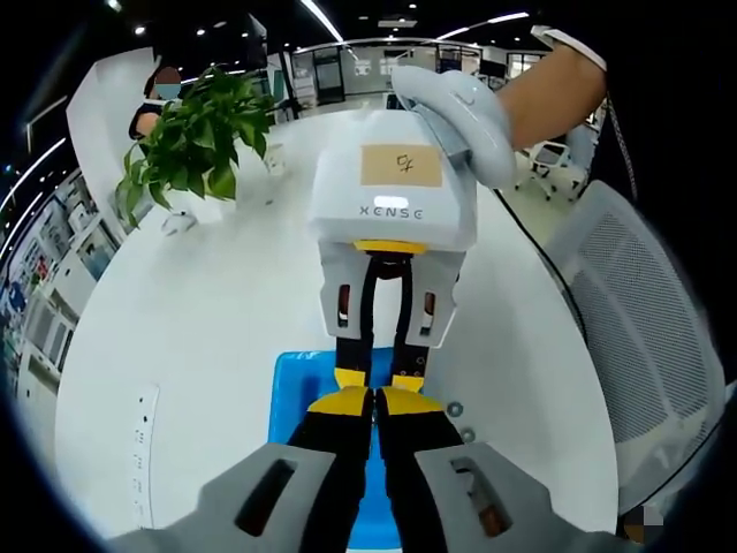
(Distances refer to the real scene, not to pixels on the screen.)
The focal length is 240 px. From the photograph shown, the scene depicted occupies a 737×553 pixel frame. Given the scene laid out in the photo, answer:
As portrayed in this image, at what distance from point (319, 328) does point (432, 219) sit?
230mm

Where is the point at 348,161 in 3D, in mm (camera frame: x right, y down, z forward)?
(-8, -38, 73)

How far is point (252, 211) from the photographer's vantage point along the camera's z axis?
1.562 ft

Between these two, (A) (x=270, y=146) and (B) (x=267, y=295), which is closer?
(B) (x=267, y=295)

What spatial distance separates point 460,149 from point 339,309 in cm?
11.2

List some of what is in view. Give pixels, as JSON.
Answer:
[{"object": "mesh chair", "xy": [645, 312]}, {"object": "white power strip", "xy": [144, 455]}]

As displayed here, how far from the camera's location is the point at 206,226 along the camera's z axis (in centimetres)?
46.8

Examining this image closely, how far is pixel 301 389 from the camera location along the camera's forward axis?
214 mm

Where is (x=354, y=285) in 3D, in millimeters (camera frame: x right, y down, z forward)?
(-12, 4, 145)

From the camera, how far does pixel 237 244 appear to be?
400 mm

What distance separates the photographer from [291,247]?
377 millimetres

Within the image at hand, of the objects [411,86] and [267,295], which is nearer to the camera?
[411,86]

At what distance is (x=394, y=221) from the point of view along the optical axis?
0.07m

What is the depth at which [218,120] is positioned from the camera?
293 millimetres

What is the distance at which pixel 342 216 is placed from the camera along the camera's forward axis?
74 millimetres

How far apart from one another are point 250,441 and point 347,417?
0.19 metres

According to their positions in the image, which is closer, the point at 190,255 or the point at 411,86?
the point at 411,86

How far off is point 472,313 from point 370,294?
0.17 m
